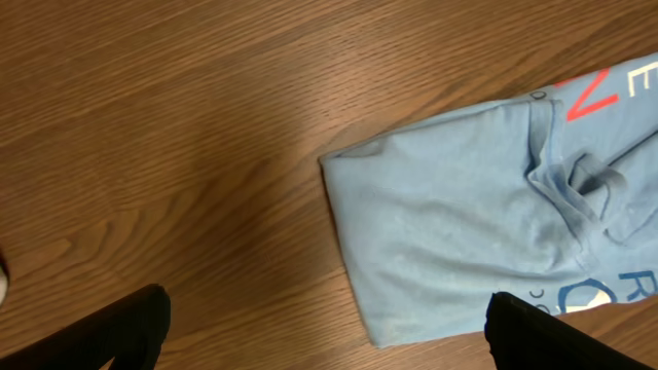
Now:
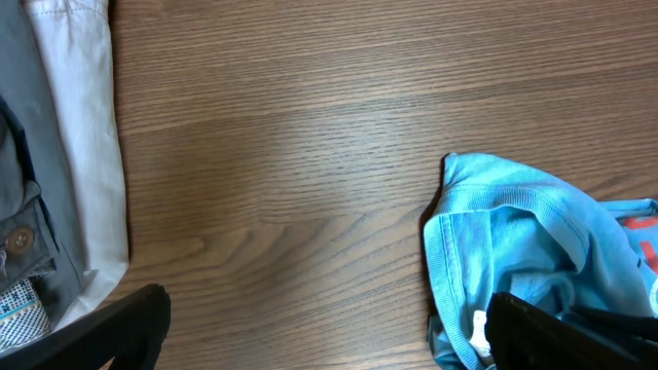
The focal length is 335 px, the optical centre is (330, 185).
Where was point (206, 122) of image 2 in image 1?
[33, 133]
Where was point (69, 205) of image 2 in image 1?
out of view
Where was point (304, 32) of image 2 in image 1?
[96, 22]
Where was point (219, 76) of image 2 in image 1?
[29, 86]
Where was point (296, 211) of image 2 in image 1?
[145, 194]
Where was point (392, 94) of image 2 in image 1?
[201, 60]
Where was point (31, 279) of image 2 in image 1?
out of view
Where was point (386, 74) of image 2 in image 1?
[189, 42]
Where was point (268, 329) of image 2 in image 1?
hidden
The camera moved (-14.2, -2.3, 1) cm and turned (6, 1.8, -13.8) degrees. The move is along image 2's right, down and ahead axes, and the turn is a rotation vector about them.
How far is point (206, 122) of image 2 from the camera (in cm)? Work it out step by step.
In image 1: (33, 133)
Lens distortion: small
Corrected for the turn = (33, 133) rotated by (-6, -1.8, 13.8) degrees = (38, 97)
Shift in x = 38 - 206 = -168 px
Pixels from centre = 38 - 330 = -292 px
Depth = (focal length · move right - pixels from centre · move ahead) / shift = (335 · (-14.2) - (-292) · 1) / (-168) = (-4757 - (-292)) / (-168) = -4465 / (-168) = 26.6 cm
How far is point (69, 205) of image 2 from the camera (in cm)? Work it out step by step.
In image 1: out of view, so can't triangulate
Estimated depth ≈ 20.1 cm
